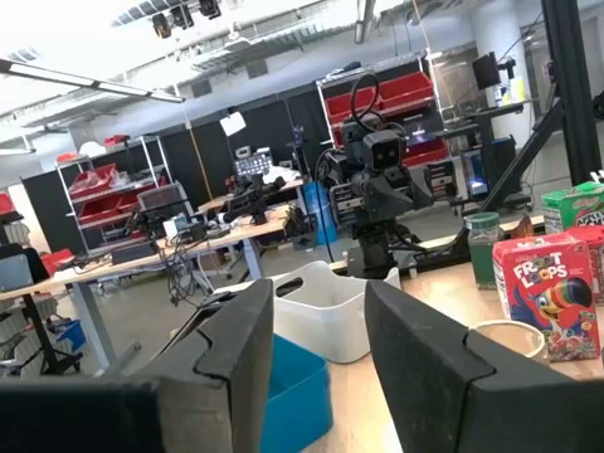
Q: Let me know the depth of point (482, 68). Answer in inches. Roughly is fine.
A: 148
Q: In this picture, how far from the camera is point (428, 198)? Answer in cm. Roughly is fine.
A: 53
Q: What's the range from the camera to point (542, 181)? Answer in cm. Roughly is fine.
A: 416
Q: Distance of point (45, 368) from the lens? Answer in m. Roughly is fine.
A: 2.70
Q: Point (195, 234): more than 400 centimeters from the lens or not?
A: No.
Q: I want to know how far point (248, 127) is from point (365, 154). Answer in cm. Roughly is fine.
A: 415
